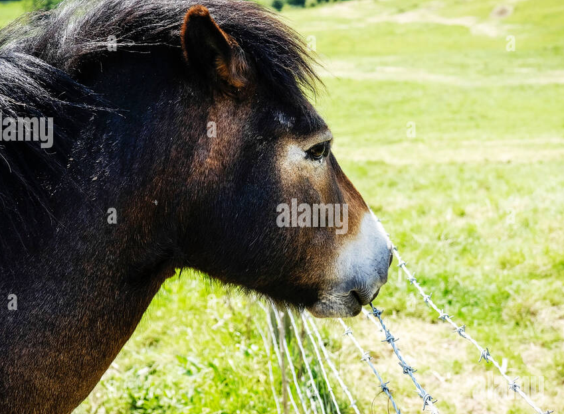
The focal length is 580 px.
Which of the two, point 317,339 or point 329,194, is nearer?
point 329,194

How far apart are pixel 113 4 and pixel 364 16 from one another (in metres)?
67.4

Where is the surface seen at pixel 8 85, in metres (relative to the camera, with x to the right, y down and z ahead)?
(-1.03, -0.45, 2.28)

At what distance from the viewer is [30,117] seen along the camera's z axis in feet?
7.29

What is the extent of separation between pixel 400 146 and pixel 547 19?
4633 cm

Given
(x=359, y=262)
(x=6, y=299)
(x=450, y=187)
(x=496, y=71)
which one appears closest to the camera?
(x=6, y=299)

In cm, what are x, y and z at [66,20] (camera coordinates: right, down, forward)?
(-90, -78, 252)

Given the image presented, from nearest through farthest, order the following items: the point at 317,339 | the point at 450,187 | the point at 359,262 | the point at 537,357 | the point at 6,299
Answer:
1. the point at 6,299
2. the point at 359,262
3. the point at 317,339
4. the point at 537,357
5. the point at 450,187

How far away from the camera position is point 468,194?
1052 cm

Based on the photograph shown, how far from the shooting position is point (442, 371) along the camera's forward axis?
5442mm

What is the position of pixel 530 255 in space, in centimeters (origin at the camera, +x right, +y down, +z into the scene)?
(332, 64, 750)

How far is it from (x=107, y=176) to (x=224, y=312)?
14.0ft

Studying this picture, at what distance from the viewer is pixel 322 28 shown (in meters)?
59.8

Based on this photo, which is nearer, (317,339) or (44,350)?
(44,350)

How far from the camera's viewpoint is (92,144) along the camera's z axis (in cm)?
226

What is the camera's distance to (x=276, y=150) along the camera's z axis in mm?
2394

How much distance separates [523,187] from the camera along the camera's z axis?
10902 millimetres

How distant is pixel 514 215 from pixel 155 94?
26.3 ft

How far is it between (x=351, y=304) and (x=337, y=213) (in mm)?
444

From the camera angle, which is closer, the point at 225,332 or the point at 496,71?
the point at 225,332

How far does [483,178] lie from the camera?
39.3ft

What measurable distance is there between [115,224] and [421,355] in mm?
4276

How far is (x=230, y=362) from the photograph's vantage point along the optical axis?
528cm
